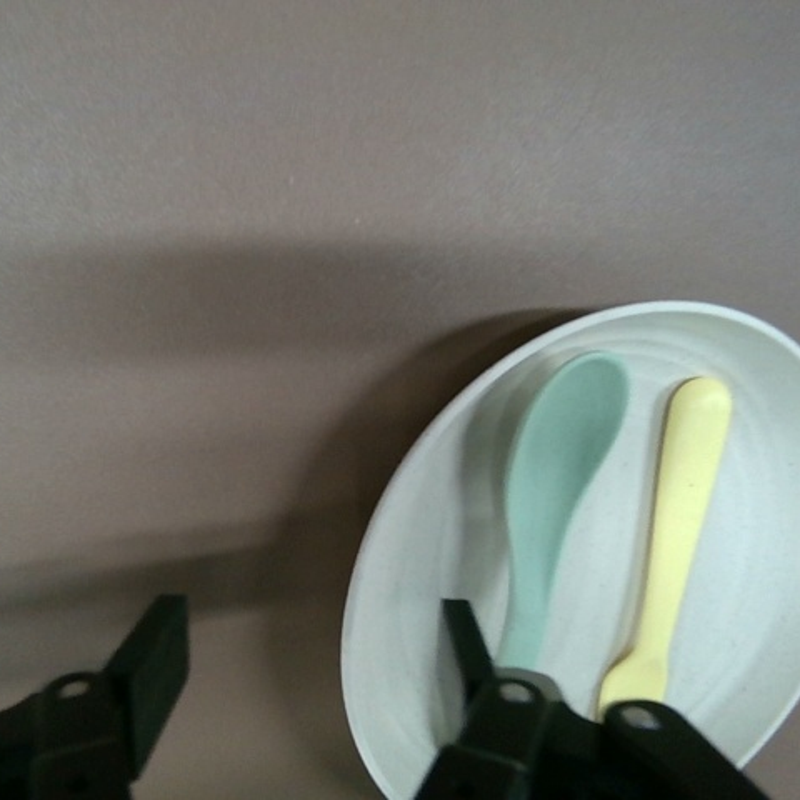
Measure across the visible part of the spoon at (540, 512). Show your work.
True size ≈ 9.2 cm
Opposite edges: (505, 614), (596, 353)
Size in the image = √((596 - 505)² + (614 - 353)²) = 276 px
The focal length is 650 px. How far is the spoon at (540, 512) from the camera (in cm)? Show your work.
Depth = focal length · true size / size in the image = 650 · 9.2 / 276 = 21.7 cm
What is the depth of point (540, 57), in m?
0.186
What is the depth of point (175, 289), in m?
0.171
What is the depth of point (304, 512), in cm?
19.7
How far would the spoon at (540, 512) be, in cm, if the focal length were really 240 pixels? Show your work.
Depth = focal length · true size / size in the image = 240 · 9.2 / 276 = 8.0 cm
